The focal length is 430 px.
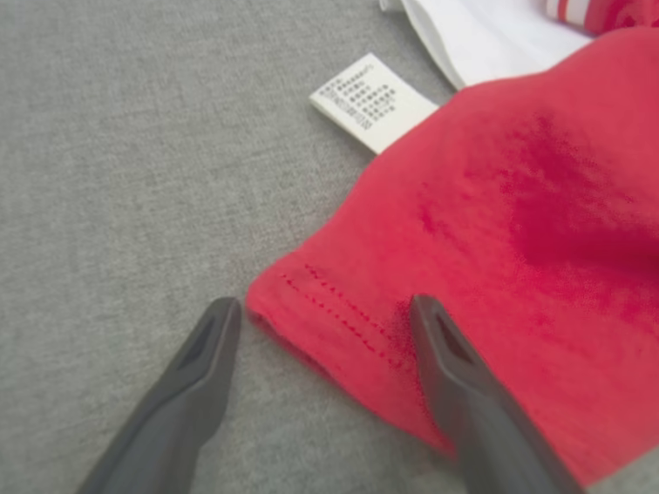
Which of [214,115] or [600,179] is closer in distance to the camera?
[600,179]

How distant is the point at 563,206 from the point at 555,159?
0.011 metres

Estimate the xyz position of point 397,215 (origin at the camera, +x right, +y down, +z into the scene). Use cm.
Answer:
(1.7, -0.8, 10.6)

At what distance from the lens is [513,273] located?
10.6 centimetres

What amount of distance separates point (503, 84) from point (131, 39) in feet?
0.377

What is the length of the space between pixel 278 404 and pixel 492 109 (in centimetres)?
8.6

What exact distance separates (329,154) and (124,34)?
8.1cm

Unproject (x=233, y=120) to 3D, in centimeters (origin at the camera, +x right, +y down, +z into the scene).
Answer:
(-2.8, -3.7, 12.6)

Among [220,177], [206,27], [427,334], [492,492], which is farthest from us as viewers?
[206,27]

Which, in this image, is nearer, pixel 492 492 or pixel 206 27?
pixel 492 492

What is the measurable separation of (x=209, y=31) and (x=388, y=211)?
91mm

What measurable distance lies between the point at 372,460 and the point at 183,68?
4.81 inches

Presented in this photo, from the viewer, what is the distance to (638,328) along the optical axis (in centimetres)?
10.2

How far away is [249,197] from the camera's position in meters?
0.114

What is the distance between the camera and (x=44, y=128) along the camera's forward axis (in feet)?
0.382

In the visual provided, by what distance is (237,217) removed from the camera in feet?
0.363

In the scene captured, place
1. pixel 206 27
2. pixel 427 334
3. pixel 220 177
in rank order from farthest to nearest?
1. pixel 206 27
2. pixel 220 177
3. pixel 427 334

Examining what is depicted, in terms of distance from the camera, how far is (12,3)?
0.142 metres

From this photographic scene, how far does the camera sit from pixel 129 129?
11.9 cm

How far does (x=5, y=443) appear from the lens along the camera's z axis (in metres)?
0.082

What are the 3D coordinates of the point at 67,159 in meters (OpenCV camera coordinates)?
(-0.069, -0.023, 0.112)

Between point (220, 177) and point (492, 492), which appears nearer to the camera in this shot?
point (492, 492)

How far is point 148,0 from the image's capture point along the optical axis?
0.149 meters
